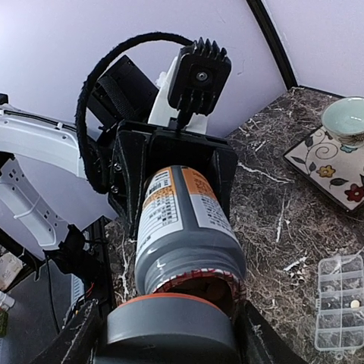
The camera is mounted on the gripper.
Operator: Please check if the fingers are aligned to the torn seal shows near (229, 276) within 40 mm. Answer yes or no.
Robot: yes
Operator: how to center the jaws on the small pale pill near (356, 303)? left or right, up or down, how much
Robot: 238 mm right and 154 mm down
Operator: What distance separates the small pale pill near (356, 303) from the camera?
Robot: 242 mm
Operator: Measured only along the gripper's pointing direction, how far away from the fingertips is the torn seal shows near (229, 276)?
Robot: 8 mm
